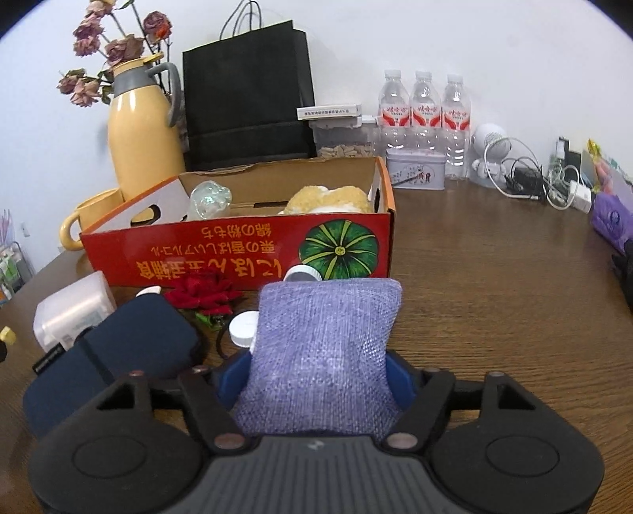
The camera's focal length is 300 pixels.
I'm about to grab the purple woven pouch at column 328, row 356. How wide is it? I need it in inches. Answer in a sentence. For the purple woven pouch at column 328, row 356, the width is 2.5in.
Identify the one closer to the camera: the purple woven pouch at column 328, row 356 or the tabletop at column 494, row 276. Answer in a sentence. Between the purple woven pouch at column 328, row 356 and the tabletop at column 494, row 276, the one that comes first in depth is the purple woven pouch.
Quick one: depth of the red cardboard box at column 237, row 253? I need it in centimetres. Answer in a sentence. The estimated depth of the red cardboard box at column 237, row 253 from the camera is 23.0cm.
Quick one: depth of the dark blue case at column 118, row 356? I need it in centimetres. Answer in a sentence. Measured from the camera, the dark blue case at column 118, row 356 is 14.7cm away.
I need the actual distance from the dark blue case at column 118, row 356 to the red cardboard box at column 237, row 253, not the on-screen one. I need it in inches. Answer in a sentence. The distance separating the dark blue case at column 118, row 356 and the red cardboard box at column 237, row 253 is roughly 4.8in.
